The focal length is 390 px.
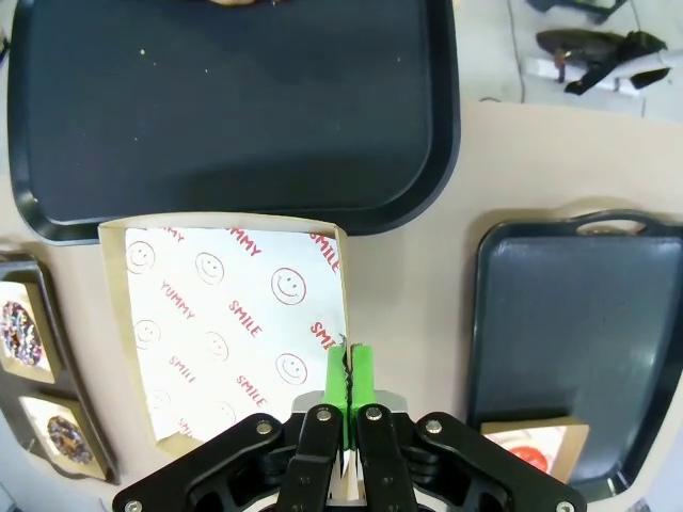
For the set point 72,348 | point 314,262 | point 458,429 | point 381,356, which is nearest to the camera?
point 458,429

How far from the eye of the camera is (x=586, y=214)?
289 millimetres

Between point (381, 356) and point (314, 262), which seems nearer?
point (314, 262)

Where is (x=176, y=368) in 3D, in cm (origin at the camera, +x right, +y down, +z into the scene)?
(-8.5, 5.3, 18.1)

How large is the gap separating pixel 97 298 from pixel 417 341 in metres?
0.37

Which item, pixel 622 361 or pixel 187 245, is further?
pixel 622 361

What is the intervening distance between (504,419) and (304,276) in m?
0.34

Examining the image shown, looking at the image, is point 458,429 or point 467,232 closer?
point 458,429

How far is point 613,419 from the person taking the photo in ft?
1.22

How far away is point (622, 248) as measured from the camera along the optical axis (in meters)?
0.32

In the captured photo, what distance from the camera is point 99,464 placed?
448 millimetres

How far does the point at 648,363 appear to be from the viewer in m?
0.35

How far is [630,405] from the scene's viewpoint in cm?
36.6

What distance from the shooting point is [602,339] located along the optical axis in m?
0.34

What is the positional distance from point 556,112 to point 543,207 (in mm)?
90

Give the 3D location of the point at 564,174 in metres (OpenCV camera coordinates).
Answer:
(0.205, -0.084, 0.310)

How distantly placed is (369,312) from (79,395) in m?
0.42

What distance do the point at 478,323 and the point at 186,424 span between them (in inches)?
10.66

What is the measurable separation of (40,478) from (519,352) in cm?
94.8

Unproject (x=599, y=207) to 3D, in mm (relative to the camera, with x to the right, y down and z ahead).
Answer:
(248, -55, 314)

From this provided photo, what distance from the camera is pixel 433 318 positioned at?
36.1cm

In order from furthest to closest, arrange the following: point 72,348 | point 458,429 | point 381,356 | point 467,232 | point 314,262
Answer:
point 72,348 > point 381,356 > point 467,232 > point 314,262 > point 458,429

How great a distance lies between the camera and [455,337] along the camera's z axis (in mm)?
365
